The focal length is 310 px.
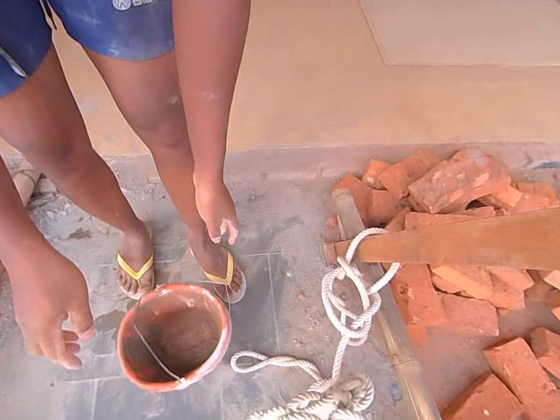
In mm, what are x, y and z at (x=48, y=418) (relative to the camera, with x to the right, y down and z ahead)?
(-584, 523, 718)

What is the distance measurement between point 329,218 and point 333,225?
0.029 meters

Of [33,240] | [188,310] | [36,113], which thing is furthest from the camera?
[188,310]

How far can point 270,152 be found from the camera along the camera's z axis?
1.171m

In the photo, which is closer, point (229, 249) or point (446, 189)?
point (446, 189)

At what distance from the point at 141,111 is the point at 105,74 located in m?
0.076

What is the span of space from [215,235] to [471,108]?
4.286 feet

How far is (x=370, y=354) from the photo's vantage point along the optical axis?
0.892m

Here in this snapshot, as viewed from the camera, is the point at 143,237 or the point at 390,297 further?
the point at 143,237

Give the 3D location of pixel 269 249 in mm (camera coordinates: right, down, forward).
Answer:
(-40, 135, 1042)

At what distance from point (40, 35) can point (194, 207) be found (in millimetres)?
438

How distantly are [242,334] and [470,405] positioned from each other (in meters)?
0.612

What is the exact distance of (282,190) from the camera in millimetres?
1168

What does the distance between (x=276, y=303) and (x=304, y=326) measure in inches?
4.22

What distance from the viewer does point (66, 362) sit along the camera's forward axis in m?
0.348

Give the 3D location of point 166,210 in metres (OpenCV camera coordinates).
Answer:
(-0.399, 0.006, 1.076)

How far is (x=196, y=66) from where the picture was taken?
16.01 inches

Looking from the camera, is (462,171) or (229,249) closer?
(462,171)

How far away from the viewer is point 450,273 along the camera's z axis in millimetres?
895

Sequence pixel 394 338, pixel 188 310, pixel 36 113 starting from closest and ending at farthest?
pixel 36 113, pixel 394 338, pixel 188 310

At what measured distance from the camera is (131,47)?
0.483 meters

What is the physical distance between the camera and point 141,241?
913 mm

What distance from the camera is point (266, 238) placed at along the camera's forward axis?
1.065 metres
